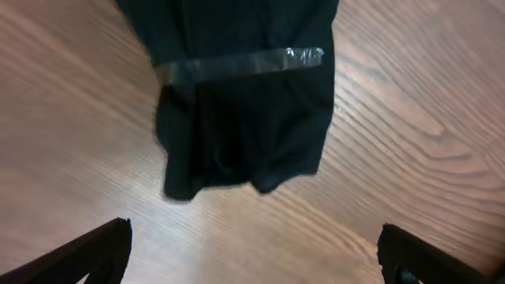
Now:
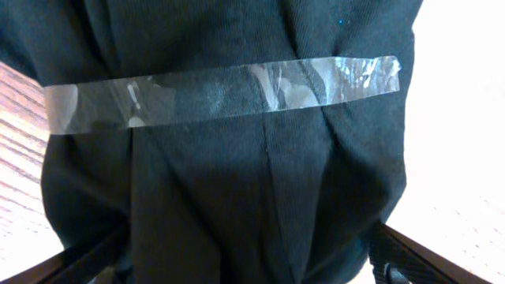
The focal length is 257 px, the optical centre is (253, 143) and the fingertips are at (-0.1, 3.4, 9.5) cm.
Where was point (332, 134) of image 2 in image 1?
[287, 84]
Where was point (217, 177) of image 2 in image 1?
[236, 103]
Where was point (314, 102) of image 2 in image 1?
[277, 69]
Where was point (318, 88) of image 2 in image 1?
[279, 63]
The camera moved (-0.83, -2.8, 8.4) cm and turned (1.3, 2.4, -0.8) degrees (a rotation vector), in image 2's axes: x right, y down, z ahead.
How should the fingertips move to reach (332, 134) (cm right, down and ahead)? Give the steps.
Match in image 1: (287, 84)
Lens distortion: small
Corrected for the turn = (287, 84) rotated by (-1.3, -2.4, 0.8) degrees = (277, 91)
Disparity in x = 277 - 332 = -55 px
Pixels from centre = 277 - 253 = 24 px
Depth = (focal length × move right - pixels from centre × move ahead) / disparity = (257 × (-0.83) - 24 × 8.4) / (-55) = (-213.31 - 201.6) / (-55) = -414.91 / (-55) = 7.5 cm
Right of the camera = (x - centre x) × depth / focal length = (332 - 253) × 7.5 / 257 = 2.3 cm
Down from the camera = (y - centre y) × depth / focal length = (134 - 143) × 7.5 / 257 = -0.3 cm
Offset = (right, down, depth) - fingertips = (2.3, -0.3, 7.5) - (-0.1, 3.4, 9.5) = (2.4, -3.7, -2.0) cm
Between the fingers? no
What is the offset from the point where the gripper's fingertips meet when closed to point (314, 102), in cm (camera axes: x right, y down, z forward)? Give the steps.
Match in image 1: (277, 69)
Lens distortion: small
Corrected for the turn = (277, 69) rotated by (-1.3, -2.4, 0.8) degrees = (267, 76)
Disparity in x = 267 - 314 = -47 px
Pixels from centre = 267 - 253 = 14 px
Depth = (focal length × move right - pixels from centre × move ahead) / disparity = (257 × (-0.83) - 14 × 8.4) / (-47) = (-213.31 - 117.6) / (-47) = -330.91 / (-47) = 7.0 cm
Right of the camera = (x - centre x) × depth / focal length = (314 - 253) × 7.0 / 257 = 1.7 cm
Down from the camera = (y - centre y) × depth / focal length = (102 - 143) × 7.0 / 257 = -1.1 cm
Offset = (right, down, depth) - fingertips = (1.7, -1.1, 7.0) - (-0.1, 3.4, 9.5) = (1.8, -4.5, -2.5) cm
Between the fingers? no
